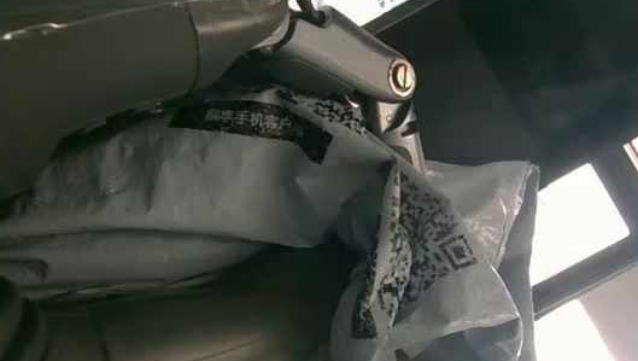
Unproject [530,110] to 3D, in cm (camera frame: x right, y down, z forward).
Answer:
(14.4, -4.8, 34.1)

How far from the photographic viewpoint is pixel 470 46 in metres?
0.352

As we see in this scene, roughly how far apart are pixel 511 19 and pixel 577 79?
0.061m

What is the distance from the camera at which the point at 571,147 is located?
335mm

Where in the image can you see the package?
(421, 258)

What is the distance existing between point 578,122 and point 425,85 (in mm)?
107

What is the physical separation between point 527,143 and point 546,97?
1.40 inches

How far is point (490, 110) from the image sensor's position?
344 mm

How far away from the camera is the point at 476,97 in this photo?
0.346 m

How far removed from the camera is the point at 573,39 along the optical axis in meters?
0.347

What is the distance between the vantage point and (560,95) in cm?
34.1

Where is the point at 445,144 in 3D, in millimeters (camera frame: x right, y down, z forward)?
(86, -24, 345)

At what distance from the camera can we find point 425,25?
0.358m

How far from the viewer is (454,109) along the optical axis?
347 mm

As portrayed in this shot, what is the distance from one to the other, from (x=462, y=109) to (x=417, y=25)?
0.219ft
